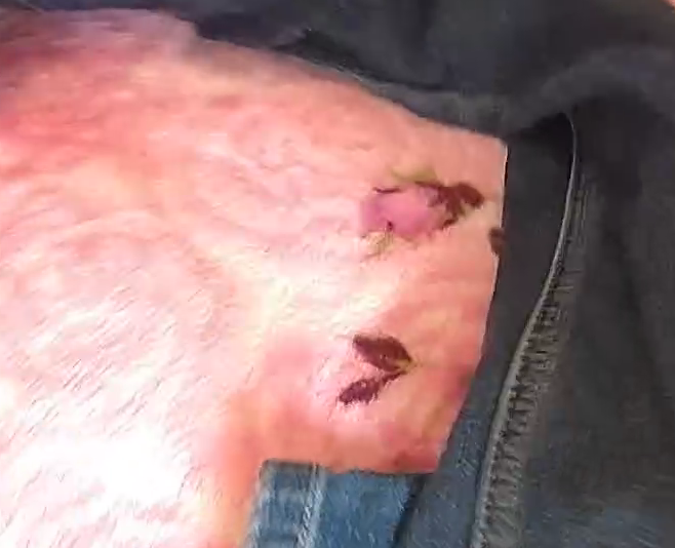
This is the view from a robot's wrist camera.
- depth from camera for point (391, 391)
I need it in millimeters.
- 243 millimeters
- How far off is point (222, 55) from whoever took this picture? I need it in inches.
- 12 inches
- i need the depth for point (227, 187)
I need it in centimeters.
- 28 centimeters
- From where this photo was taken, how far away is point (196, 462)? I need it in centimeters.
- 23 centimeters
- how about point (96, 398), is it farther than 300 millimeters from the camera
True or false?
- False
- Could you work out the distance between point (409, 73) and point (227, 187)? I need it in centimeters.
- 8 centimeters
